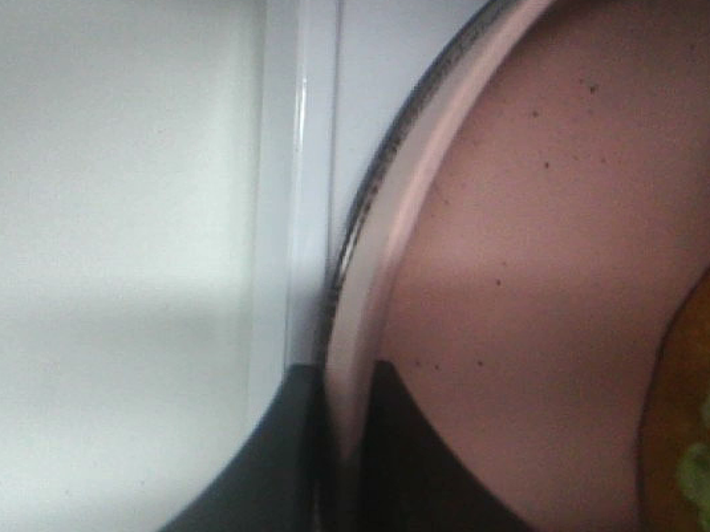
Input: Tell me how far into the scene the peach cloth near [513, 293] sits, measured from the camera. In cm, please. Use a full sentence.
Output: No peach cloth in view, so I can't say.
Input: Checking: how far is pixel [12, 227] from my camera right now? In cm, please. Use a full sentence.
Output: The distance between the camera and pixel [12, 227] comes out to 15 centimetres.
Input: distance camera pixel [483, 394]
In cm, please. Use a full sentence.
Output: The distance from the camera to pixel [483, 394] is 14 centimetres.
Input: Give a pixel on a round pink plate, and its distance along the optical axis in cm.
Output: [536, 242], 14 centimetres
